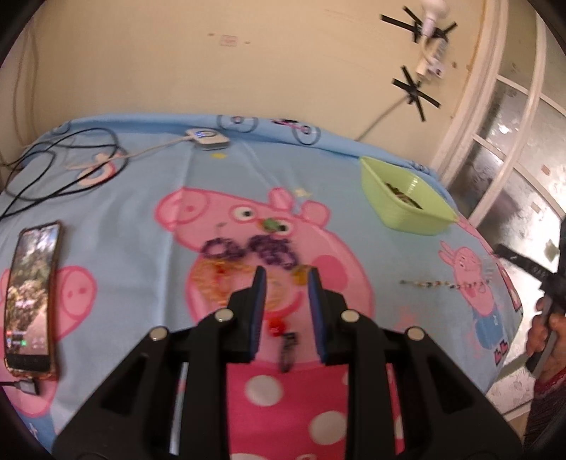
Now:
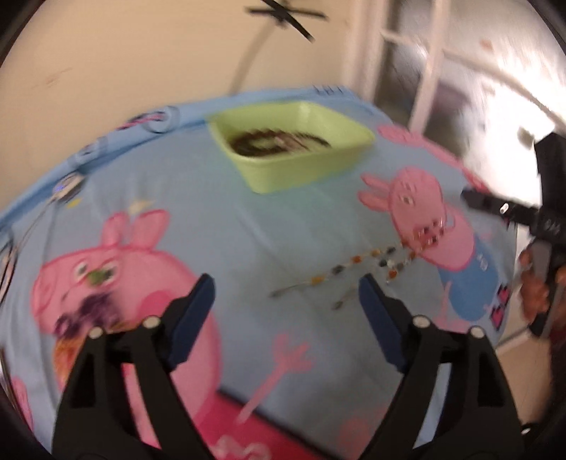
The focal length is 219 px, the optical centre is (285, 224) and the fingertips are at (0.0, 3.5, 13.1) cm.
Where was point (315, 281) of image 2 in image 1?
[419, 285]
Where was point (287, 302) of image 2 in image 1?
[407, 289]
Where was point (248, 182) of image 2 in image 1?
[380, 214]
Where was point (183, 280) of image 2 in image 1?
[348, 256]
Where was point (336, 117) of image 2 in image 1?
[433, 193]
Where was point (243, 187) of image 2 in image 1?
[376, 216]
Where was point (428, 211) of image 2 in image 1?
[472, 276]
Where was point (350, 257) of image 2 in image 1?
[435, 280]
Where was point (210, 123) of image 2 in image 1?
[365, 163]
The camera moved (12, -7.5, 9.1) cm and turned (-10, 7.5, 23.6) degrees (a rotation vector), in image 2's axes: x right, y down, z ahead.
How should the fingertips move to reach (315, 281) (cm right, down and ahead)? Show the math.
Same point in image 1: (419, 285)
Lens distortion: significant, but it mostly cancels in the depth
Without the rotation = (419, 285) rotated by (10, -7.5, -23.6) degrees = (386, 196)
Disparity in y = 196 - 281 = -85 px
Pixels from centre = 196 - 224 = -28 px
Depth = (focal length * move down - pixels from centre * move ahead) / disparity = (219 * (-7.5) - (-28) * 9.1) / (-85) = (-1642.5 - (-254.8)) / (-85) = -1387.7 / (-85) = 16.3 cm
Right of the camera = (x - centre x) * depth / focal length = (315 - 285) * 16.3 / 219 = 2.2 cm
Down from the camera = (y - centre y) * depth / focal length = (281 - 224) * 16.3 / 219 = 4.2 cm
Offset = (right, down, depth) - fingertips = (2.2, 4.2, 16.3) - (0.0, 3.5, 13.1) = (2.2, 0.7, 3.2) cm
Between the fingers? no
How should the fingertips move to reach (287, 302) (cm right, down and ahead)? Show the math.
Same point in image 1: (407, 289)
Lens distortion: significant, but it mostly cancels in the depth
Without the rotation = (407, 289) rotated by (10, -7.5, -23.6) degrees = (378, 203)
Disparity in y = 203 - 302 = -99 px
Pixels from centre = 203 - 224 = -21 px
Depth = (focal length * move down - pixels from centre * move ahead) / disparity = (219 * (-7.5) - (-21) * 9.1) / (-99) = (-1642.5 - (-191.1)) / (-99) = -1451.4 / (-99) = 14.7 cm
Right of the camera: about 0.1 cm
Down from the camera: about 5.4 cm
Offset = (right, down, depth) - fingertips = (0.1, 5.4, 14.7) - (0.0, 3.5, 13.1) = (0.1, 1.9, 1.6) cm
Between the fingers? no
